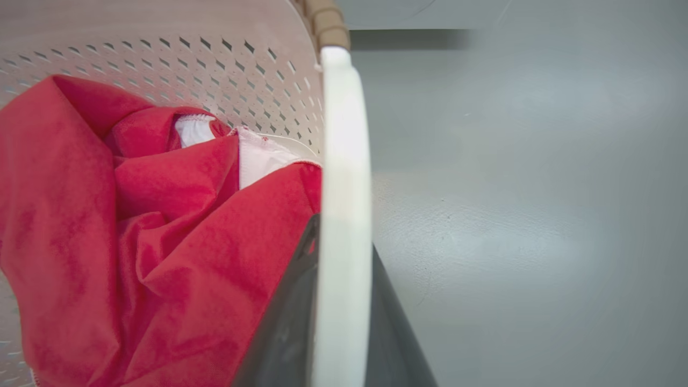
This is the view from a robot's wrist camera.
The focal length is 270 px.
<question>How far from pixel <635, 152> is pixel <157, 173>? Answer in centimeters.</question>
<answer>39.1 cm</answer>
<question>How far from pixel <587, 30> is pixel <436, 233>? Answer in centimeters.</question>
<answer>25.1 cm</answer>
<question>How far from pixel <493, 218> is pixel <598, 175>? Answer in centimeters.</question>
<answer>10.1 cm</answer>
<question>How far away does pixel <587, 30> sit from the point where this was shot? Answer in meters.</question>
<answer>0.247 m</answer>
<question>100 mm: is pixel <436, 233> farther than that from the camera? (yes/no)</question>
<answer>yes</answer>
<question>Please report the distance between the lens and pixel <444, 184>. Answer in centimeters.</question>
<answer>24.7 cm</answer>
